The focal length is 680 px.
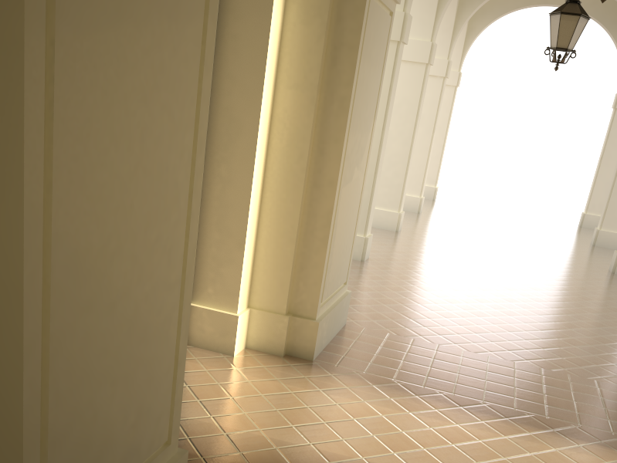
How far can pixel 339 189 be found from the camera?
6.75 meters

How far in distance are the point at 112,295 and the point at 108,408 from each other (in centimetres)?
55

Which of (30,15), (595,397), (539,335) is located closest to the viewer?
(30,15)

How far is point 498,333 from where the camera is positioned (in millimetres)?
8800

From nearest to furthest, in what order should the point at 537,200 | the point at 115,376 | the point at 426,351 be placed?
1. the point at 115,376
2. the point at 426,351
3. the point at 537,200

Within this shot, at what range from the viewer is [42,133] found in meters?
2.31

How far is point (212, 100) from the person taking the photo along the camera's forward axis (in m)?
6.40

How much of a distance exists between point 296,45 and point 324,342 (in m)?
2.96

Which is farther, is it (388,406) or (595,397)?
(595,397)

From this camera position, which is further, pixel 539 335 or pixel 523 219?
pixel 523 219

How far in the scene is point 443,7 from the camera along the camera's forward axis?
584 inches

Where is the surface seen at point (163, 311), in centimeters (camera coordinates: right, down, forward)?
(-74, 40, 340)

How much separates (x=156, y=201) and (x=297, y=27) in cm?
370

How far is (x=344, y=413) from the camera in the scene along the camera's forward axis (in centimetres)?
572

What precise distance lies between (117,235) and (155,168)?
0.39 m

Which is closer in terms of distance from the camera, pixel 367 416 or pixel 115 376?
pixel 115 376

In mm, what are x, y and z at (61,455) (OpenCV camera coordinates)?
(-1027, 922, 2682)

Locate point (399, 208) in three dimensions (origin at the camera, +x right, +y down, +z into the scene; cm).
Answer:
(205, -49, 1559)

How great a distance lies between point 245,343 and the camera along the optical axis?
6940mm

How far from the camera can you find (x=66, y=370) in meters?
2.63

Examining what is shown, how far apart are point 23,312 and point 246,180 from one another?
13.7 feet

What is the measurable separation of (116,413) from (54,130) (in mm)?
1380

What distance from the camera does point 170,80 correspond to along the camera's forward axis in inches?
122
